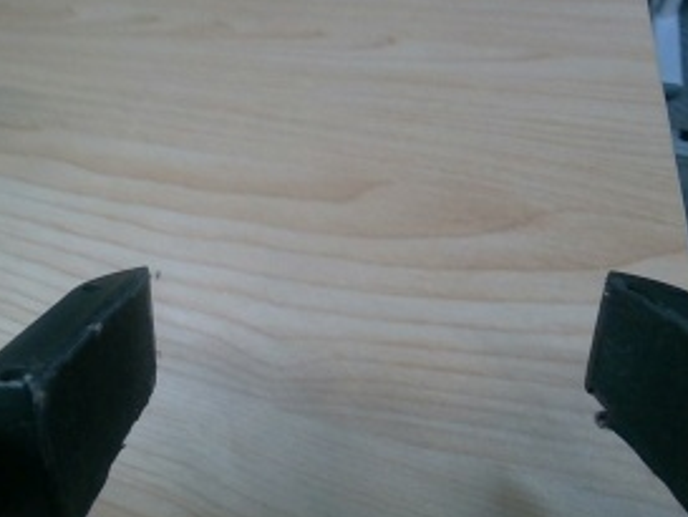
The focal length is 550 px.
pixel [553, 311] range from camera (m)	0.147
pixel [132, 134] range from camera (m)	0.203
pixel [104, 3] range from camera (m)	0.282
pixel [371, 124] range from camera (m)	0.205
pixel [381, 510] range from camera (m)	0.112
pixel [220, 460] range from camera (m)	0.119
